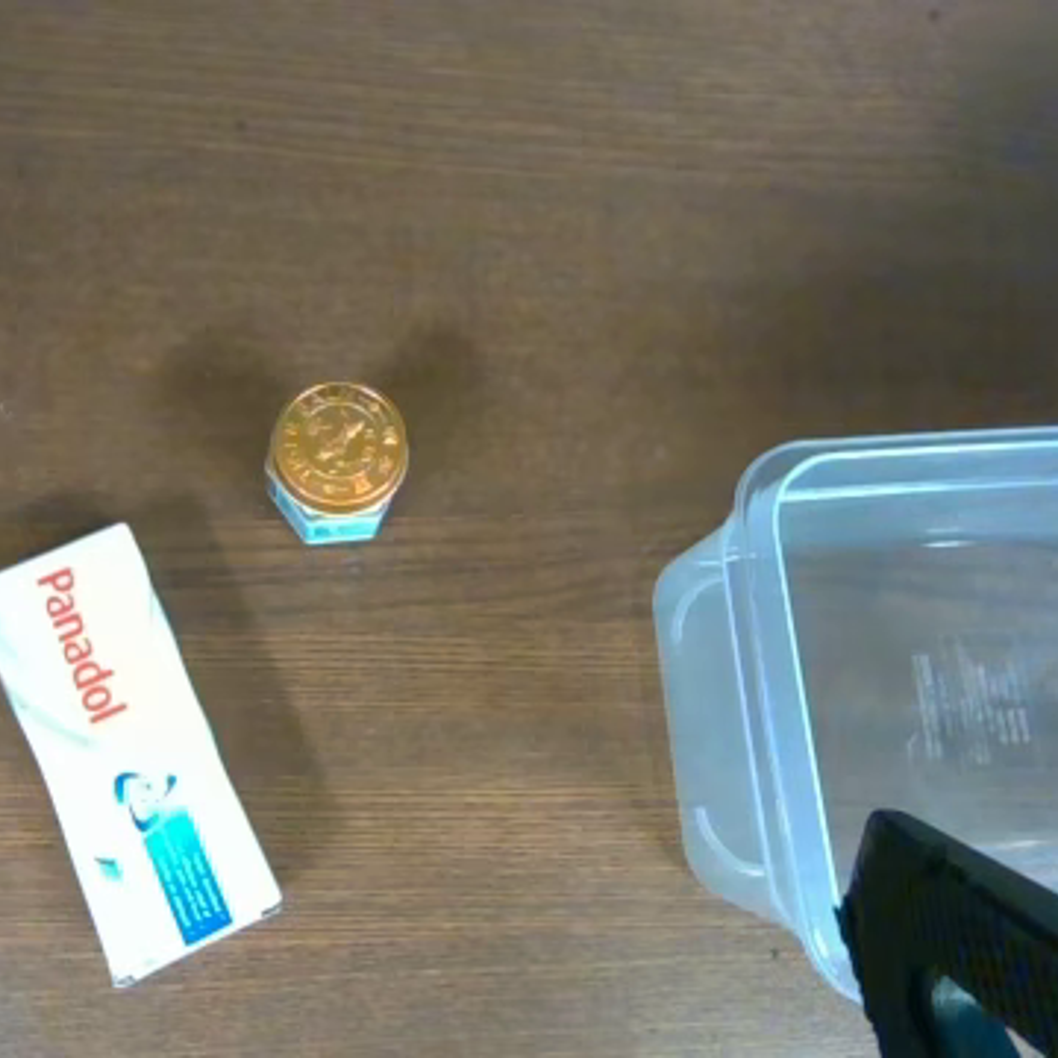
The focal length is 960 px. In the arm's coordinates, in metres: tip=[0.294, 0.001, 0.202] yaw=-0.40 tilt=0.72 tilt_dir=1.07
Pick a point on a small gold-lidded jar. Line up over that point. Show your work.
Small gold-lidded jar: at (339, 442)
Going straight down, the gripper lands at: (336, 811)
Offset right in the image ≈ -0.003 m
Offset up in the image ≈ 0.103 m
Image right, in the arm's axes = (cos(yaw), sin(yaw)) = (cos(-0.40), sin(-0.40)) = (0.921, -0.389)
Image up, in the arm's axes = (-sin(yaw), cos(yaw)) = (0.389, 0.921)
Move = offset right × image right + offset up × image up = -0.003 × (0.921, -0.389) + 0.103 × (0.389, 0.921) = (0.037, 0.096) m
New position = tip + move = (0.294, 0.001) + (0.037, 0.096) = (0.331, 0.097) m
Distance to move = √(0.037² + 0.096²) = 0.103 m
Lined up already (within 0.02 m)? 0.103 ≥ 0.02, so no
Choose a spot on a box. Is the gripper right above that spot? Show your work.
Box: at (72, 615)
Going straight down, the gripper lands at: (336, 811)
Offset right in the image ≈ -0.079 m
Offset up in the image ≈ 0.054 m
Image right, in the arm's axes = (cos(yaw), sin(yaw)) = (cos(-0.40), sin(-0.40)) = (0.921, -0.389)
Image up, in the arm's axes = (-sin(yaw), cos(yaw)) = (0.389, 0.921)
Move = offset right × image right + offset up × image up = -0.079 × (0.921, -0.389) + 0.054 × (0.389, 0.921) = (-0.052, 0.080) m
New position = tip + move = (0.294, 0.001) + (-0.052, 0.080) = (0.242, 0.081) m
Distance to move = √((-0.052)² + 0.080²) = 0.095 m
Lined up (within 0.02 m)? 0.095 ≥ 0.02, so no
